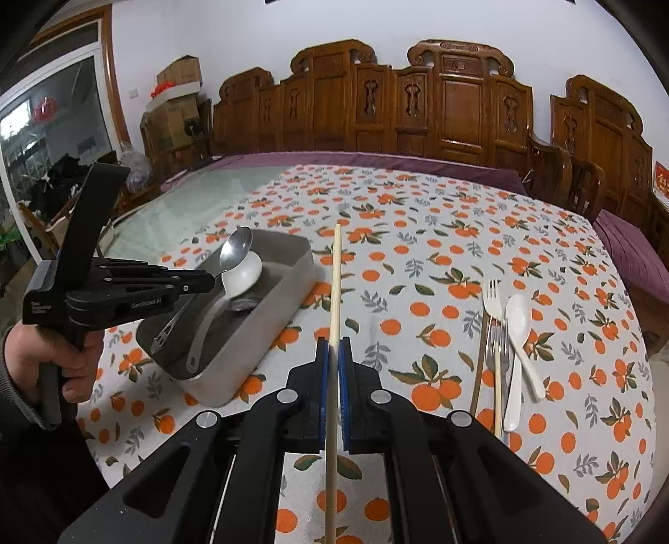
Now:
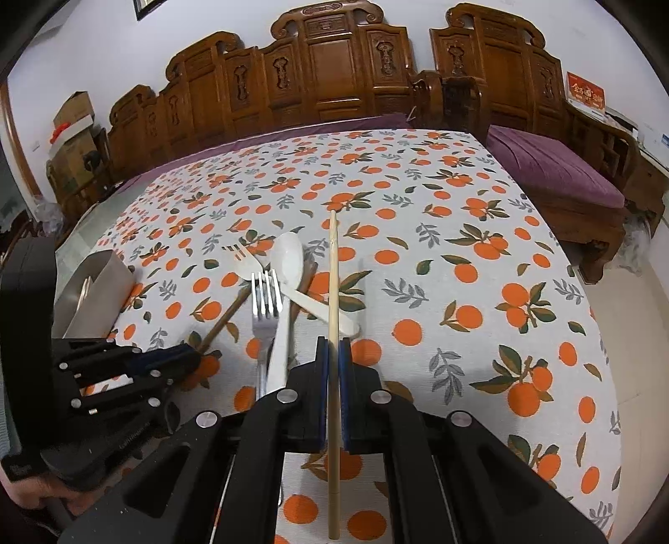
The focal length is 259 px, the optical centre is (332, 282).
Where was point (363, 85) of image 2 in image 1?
[487, 135]
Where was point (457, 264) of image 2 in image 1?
[596, 339]
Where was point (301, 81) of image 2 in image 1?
[430, 114]
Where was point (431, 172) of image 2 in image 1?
[572, 256]
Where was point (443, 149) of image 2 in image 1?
[573, 233]
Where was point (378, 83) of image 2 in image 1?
[500, 137]
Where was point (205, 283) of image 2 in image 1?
[422, 308]
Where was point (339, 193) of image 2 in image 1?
[517, 257]
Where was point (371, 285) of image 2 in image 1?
[555, 344]
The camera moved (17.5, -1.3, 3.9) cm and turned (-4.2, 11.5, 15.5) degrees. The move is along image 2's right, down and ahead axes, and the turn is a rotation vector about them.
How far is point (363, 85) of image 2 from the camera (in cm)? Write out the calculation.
In image 1: (487, 135)
Lens distortion: too large to triangulate
Estimated depth ≈ 87.3 cm
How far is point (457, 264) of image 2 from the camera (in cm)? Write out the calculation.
In image 1: (596, 339)
Lens distortion: too large to triangulate
Estimated depth ≈ 20.5 cm
